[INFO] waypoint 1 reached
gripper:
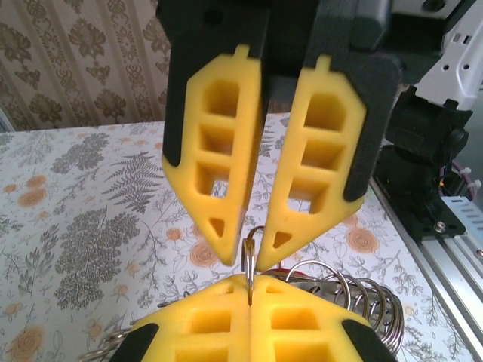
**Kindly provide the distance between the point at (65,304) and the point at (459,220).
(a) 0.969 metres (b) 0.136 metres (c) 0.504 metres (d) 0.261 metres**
c

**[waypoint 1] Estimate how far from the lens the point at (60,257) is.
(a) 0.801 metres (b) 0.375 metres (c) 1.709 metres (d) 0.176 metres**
b

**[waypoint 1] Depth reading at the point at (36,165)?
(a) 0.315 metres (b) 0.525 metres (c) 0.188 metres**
b

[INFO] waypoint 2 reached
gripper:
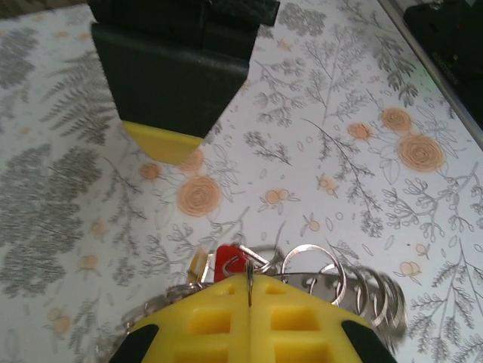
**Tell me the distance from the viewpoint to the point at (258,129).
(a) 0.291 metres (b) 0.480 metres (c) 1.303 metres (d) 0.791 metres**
a

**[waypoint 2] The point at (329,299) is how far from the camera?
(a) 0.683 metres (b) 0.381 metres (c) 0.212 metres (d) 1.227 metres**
c

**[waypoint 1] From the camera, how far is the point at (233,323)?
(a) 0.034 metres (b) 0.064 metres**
b

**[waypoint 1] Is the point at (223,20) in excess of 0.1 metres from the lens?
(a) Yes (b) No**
b

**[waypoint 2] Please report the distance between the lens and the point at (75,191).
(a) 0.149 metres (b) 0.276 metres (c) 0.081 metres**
b

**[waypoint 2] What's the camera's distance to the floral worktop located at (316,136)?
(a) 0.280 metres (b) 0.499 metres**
a

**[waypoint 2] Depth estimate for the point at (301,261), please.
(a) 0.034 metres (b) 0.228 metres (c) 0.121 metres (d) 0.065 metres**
b

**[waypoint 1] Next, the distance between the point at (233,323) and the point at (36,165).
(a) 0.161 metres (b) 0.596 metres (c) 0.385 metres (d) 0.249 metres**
b

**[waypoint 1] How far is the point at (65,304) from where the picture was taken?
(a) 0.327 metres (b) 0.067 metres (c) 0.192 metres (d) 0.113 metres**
a

